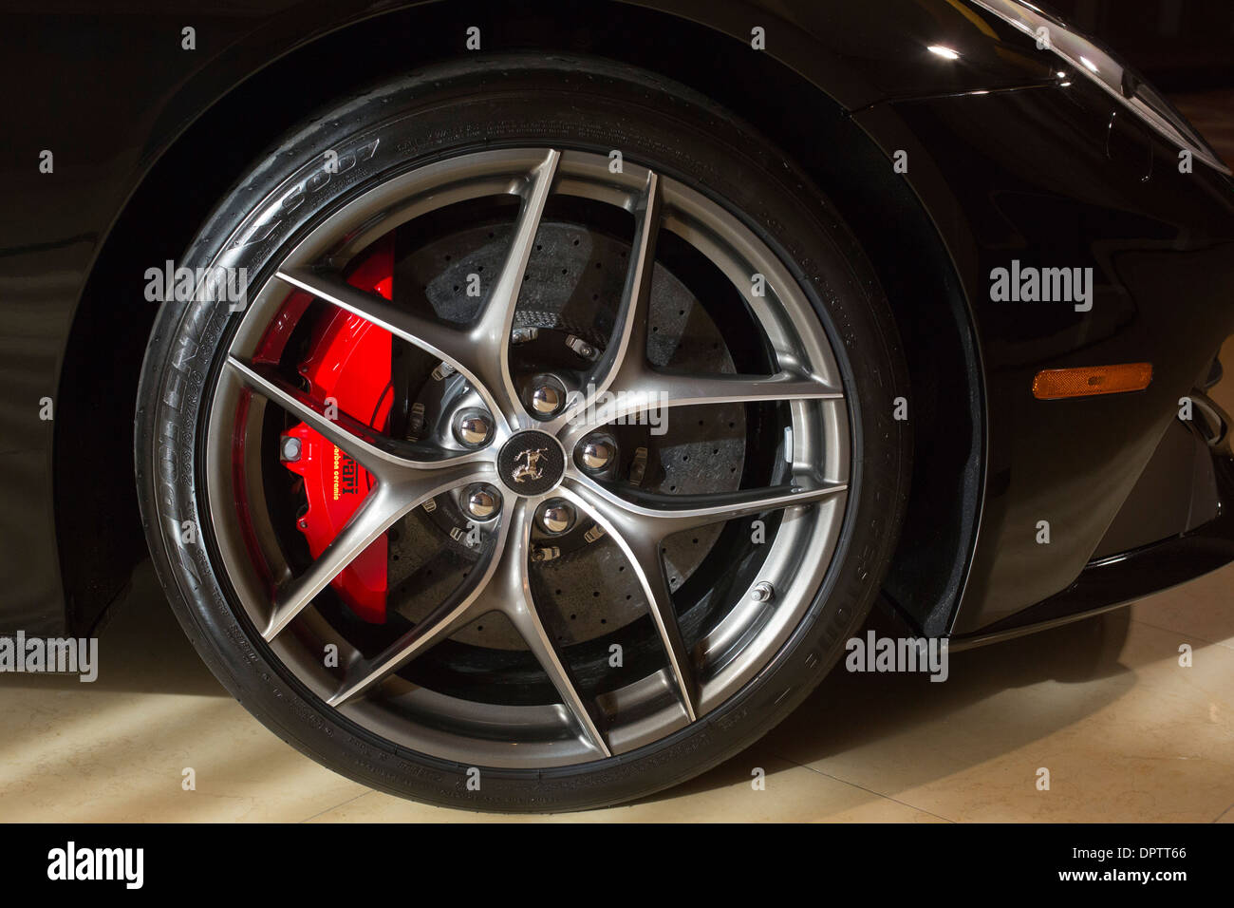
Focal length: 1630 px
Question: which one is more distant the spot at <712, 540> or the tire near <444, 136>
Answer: It's the spot at <712, 540>.

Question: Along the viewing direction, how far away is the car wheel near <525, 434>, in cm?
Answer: Its depth is about 143.0 cm.

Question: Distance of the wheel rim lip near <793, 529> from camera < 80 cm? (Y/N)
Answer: N

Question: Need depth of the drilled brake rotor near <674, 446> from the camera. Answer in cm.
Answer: Estimated at 156.7 cm.

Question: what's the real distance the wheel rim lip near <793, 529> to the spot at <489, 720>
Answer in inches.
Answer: About 13.1 in apart.

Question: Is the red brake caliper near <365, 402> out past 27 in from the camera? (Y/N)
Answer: Y

